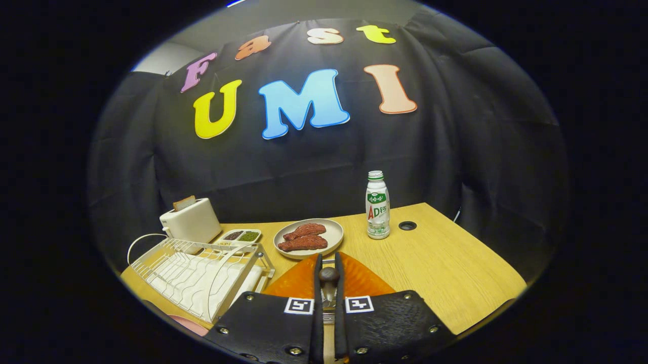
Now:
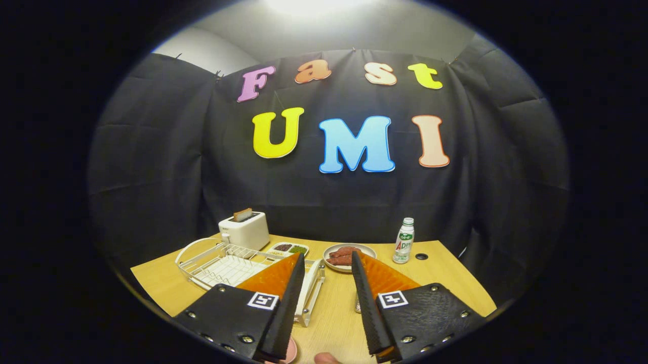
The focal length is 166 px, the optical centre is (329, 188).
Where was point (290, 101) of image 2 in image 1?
[229, 78]
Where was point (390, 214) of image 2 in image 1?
[355, 175]
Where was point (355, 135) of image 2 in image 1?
[298, 92]
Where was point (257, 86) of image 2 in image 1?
[199, 73]
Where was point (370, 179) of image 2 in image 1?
[324, 137]
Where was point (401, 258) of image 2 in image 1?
[378, 230]
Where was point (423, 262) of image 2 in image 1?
[411, 233]
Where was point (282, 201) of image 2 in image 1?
[229, 182]
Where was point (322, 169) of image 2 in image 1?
[265, 135]
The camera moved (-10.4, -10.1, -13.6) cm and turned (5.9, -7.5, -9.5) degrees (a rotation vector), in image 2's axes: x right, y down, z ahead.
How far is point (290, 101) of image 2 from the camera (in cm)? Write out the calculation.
Same point in image 1: (229, 78)
Lens distortion: too large to triangulate
Estimated depth ≈ 77.3 cm
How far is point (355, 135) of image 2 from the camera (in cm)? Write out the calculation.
Same point in image 1: (298, 92)
Lens distortion: too large to triangulate
Estimated depth ≈ 73.4 cm
